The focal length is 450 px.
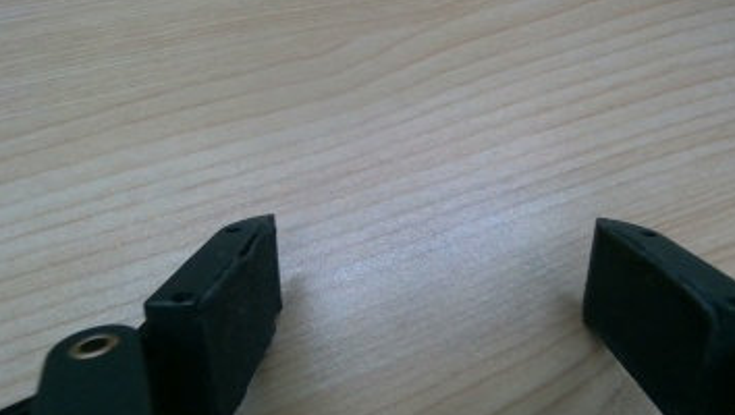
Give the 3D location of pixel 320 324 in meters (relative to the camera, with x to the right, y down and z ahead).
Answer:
(-0.011, 0.027, 0.103)

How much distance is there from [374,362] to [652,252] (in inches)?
2.32

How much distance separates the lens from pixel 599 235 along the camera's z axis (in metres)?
0.08

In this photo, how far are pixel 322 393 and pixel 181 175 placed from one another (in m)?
0.07

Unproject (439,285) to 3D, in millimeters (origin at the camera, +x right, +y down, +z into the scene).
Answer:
(17, 19, 106)

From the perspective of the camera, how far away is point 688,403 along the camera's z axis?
63mm

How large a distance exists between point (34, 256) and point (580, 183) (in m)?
0.14

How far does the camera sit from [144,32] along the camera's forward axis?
0.16m

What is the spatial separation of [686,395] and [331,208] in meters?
0.08

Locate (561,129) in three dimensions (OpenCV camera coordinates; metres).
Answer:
(0.056, -0.023, 0.129)

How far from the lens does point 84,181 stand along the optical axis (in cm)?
12.6

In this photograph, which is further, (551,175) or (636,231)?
(551,175)

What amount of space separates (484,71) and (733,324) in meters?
0.10

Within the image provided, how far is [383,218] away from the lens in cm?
11.6

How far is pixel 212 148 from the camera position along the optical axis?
130mm

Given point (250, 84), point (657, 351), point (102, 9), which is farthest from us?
point (102, 9)

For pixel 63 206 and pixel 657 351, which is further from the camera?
pixel 63 206

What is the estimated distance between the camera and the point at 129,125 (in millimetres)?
135

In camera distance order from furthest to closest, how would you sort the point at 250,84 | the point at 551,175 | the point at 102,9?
the point at 102,9
the point at 250,84
the point at 551,175

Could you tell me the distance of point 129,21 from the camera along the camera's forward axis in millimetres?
159

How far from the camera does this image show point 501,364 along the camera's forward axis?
9.7cm

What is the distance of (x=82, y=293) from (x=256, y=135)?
0.06 m

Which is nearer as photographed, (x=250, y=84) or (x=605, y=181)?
(x=605, y=181)
